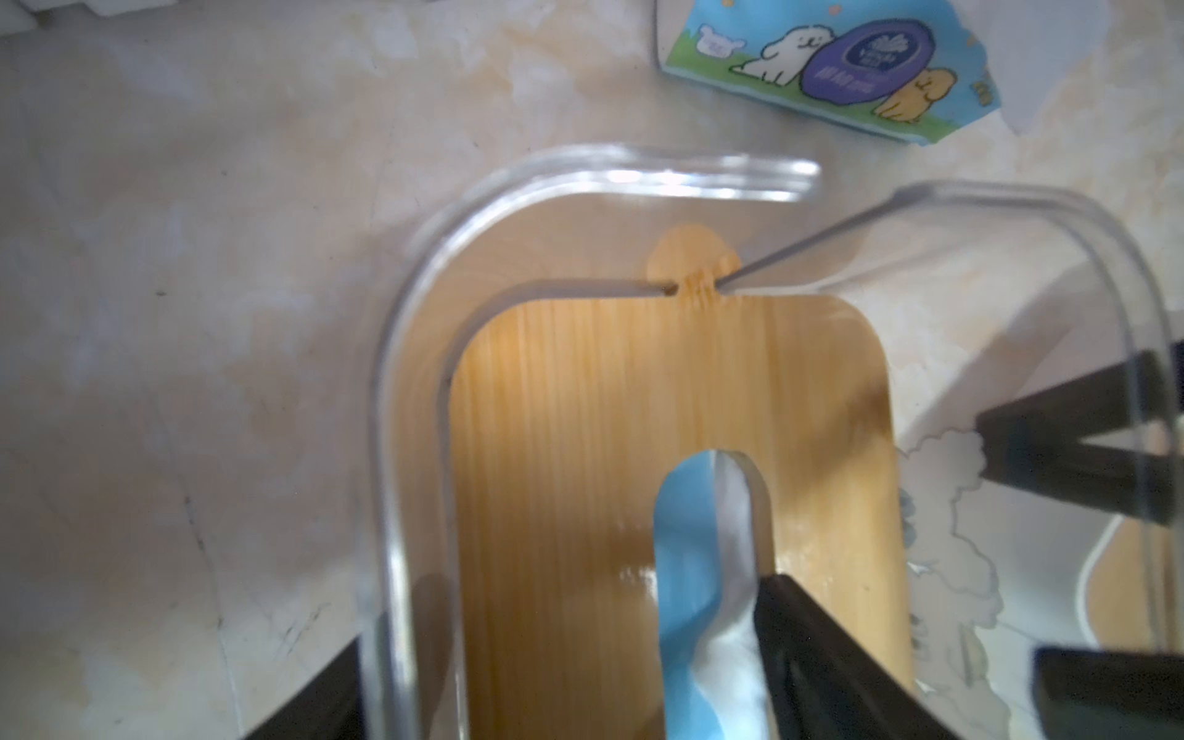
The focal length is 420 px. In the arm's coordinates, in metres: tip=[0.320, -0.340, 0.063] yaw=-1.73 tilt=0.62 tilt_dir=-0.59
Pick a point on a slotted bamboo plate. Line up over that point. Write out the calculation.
Slotted bamboo plate: at (577, 416)
Going straight down, the gripper lands at: (599, 601)
Error right in the picture ~ -0.007 m
Error up in the picture ~ 0.039 m
Picture right, in the arm's axes = (cos(yaw), sin(yaw)) = (cos(-1.73), sin(-1.73)) = (-0.159, -0.987)
Picture up, in the arm's axes = (-sin(yaw), cos(yaw)) = (0.987, -0.159)
Move = error right * picture right + error up * picture up = -0.007 * (-0.159, -0.987) + 0.039 * (0.987, -0.159) = (0.040, 0.001) m
Target = tip + move = (0.320, -0.340) + (0.040, 0.001) = (0.360, -0.339) m
Distance to move = sqrt(0.040**2 + 0.001**2) = 0.040 m
Lined up before the move (within 0.02 m)? 0.040 >= 0.02, so no
